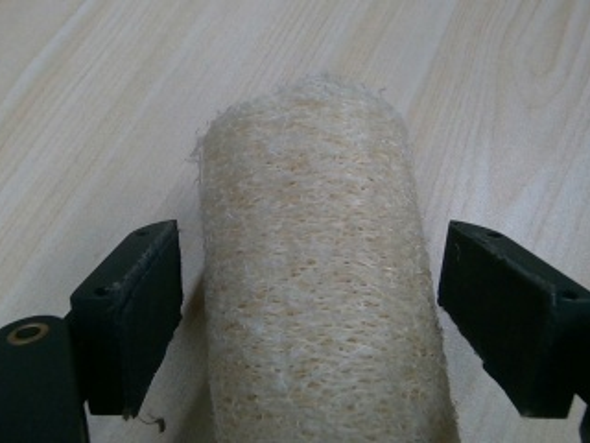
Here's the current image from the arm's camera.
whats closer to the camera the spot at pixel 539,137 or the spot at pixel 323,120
The closer one is the spot at pixel 323,120.
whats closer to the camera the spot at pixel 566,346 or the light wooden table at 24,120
The closer one is the spot at pixel 566,346.
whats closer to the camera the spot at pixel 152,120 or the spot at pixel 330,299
The closer one is the spot at pixel 330,299.
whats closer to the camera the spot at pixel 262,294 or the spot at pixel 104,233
The closer one is the spot at pixel 262,294.
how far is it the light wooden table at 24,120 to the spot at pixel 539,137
Just about 6.7 inches.
